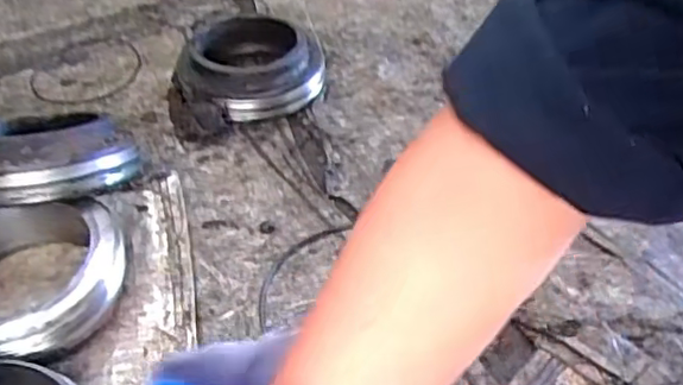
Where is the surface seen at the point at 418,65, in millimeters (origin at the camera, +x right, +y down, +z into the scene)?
(91, -148, 840)

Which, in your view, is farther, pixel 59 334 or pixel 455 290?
pixel 59 334

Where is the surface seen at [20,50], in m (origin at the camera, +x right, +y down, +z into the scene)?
(-0.376, -0.167, 0.894)

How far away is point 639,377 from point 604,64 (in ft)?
1.291

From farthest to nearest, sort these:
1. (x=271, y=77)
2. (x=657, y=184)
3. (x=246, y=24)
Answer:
1. (x=246, y=24)
2. (x=271, y=77)
3. (x=657, y=184)

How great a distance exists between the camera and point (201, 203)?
2.270 ft

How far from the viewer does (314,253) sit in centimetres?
63.9

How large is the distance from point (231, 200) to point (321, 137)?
11.6 centimetres

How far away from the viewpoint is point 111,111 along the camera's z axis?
2.651 feet

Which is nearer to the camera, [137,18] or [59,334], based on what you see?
[59,334]

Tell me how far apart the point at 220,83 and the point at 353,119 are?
0.463 feet

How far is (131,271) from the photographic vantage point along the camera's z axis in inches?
24.63

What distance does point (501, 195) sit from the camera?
0.258 metres

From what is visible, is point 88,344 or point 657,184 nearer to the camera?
point 657,184

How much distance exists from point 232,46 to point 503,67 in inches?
25.45

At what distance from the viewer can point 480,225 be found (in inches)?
10.25

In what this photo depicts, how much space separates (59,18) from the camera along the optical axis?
939 millimetres

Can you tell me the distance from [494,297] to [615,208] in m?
0.061

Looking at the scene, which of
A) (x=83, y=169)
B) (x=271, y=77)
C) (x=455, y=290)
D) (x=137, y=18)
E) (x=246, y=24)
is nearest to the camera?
(x=455, y=290)

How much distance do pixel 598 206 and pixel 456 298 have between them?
2.54 inches

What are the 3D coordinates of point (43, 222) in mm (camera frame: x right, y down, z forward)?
(-249, 26, 632)

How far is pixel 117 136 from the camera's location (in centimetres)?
65.1

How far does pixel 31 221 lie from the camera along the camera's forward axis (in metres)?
0.627
